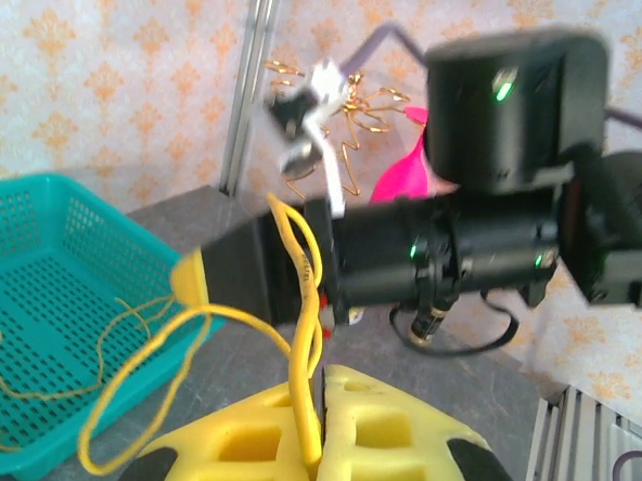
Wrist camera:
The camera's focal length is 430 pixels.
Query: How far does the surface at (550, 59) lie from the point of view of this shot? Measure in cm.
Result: The surface at (550, 59) sits about 16.3cm away.
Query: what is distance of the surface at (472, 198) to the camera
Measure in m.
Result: The depth is 0.209m.
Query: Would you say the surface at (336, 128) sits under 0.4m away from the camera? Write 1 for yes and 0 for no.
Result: 0
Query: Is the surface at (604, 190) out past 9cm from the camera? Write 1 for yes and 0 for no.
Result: 1
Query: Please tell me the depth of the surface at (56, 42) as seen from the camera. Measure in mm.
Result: Close to 507mm.
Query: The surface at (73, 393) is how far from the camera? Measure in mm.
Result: 433mm.
